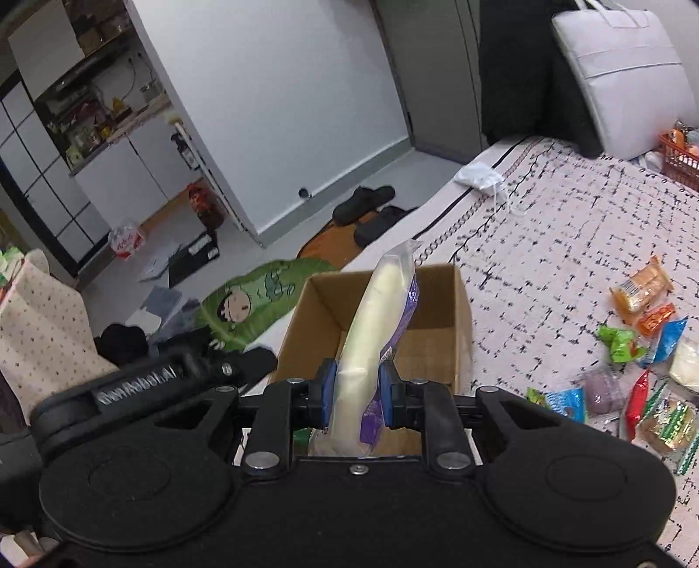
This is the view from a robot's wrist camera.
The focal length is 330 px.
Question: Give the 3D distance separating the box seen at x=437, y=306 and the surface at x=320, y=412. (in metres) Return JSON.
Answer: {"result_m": 0.242}

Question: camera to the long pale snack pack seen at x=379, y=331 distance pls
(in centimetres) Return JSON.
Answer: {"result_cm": 13.6}

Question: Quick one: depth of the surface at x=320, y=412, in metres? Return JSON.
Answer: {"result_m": 0.090}

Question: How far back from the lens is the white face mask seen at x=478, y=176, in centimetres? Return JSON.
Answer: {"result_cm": 44.0}

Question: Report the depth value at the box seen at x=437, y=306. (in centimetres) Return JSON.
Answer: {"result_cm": 31.4}

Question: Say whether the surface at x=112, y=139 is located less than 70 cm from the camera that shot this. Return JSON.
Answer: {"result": false}

